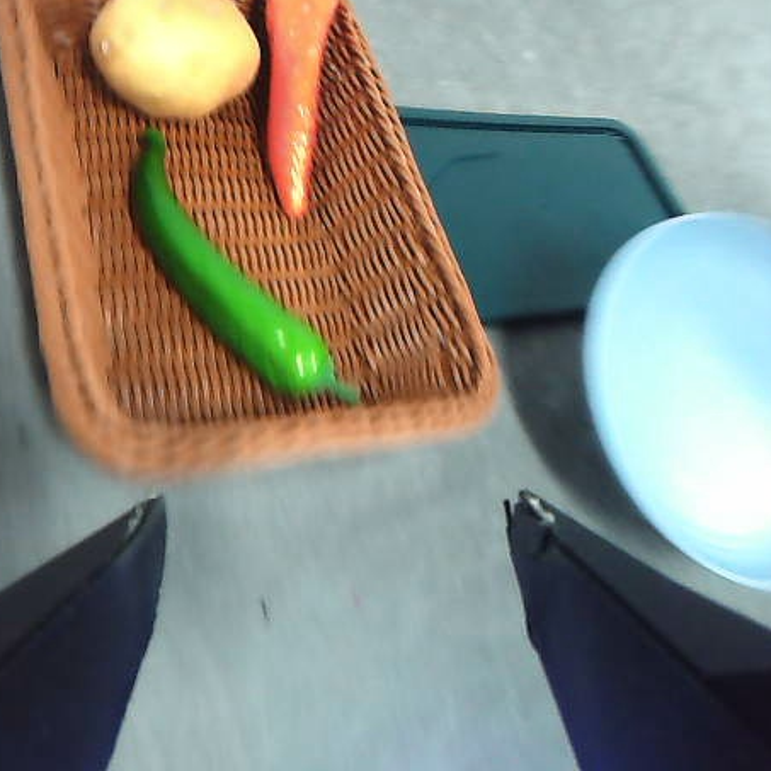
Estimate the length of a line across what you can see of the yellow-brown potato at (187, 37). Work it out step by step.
True span ~ 7.8 cm
Edges: (108, 86), (237, 8)
Apparent span = sqrt((237 - 108)**2 + (86 - 8)**2) = 151 px
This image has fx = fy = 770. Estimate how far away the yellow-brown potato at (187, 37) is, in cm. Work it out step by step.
Depth = focal length * true span / apparent span = 770 * 7.8 / 151 = 39.8 cm
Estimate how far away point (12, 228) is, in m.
0.36
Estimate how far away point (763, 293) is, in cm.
43.6
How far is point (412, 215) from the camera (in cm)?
38.9
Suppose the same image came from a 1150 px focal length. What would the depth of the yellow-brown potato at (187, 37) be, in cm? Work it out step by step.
Depth = focal length * true span / apparent span = 1150 * 7.8 / 151 = 59.4 cm
